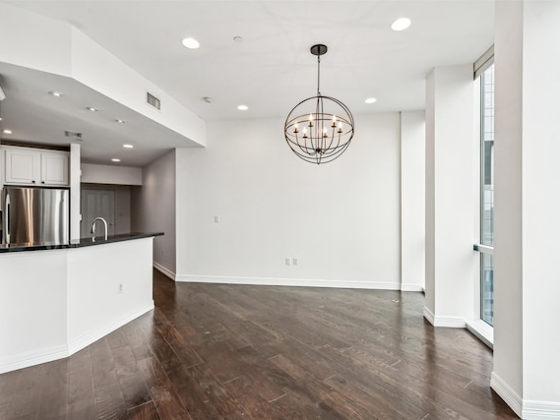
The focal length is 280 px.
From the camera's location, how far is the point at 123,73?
10.1 feet

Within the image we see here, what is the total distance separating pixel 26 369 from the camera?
7.57 feet

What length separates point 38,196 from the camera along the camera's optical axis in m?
4.80

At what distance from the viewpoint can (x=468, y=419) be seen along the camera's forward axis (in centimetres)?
168

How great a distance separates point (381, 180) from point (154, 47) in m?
3.66

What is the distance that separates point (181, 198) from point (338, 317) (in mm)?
3548

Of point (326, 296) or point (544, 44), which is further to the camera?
point (326, 296)

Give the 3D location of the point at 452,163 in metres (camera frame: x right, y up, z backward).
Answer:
(1.97, 0.53, -3.09)

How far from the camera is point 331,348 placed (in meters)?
2.59

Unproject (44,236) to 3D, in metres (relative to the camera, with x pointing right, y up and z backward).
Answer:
(-4.00, -0.45, -4.82)

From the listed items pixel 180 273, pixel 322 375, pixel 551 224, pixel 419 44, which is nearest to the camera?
pixel 551 224

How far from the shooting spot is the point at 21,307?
92.5 inches

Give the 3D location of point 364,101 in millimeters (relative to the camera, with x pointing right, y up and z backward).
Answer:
(1273, 1621, -4098)

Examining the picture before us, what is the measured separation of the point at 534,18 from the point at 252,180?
4.00m

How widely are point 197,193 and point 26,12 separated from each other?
3240mm

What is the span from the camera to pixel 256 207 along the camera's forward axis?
501 cm

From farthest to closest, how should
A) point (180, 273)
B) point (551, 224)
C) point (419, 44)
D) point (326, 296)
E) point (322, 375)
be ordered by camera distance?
point (180, 273)
point (326, 296)
point (419, 44)
point (322, 375)
point (551, 224)

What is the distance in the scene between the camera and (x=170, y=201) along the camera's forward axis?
558cm

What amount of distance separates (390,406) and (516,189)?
164 centimetres

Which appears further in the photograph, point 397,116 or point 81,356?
point 397,116

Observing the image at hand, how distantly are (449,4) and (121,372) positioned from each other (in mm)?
3949

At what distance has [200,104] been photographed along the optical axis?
14.1 feet
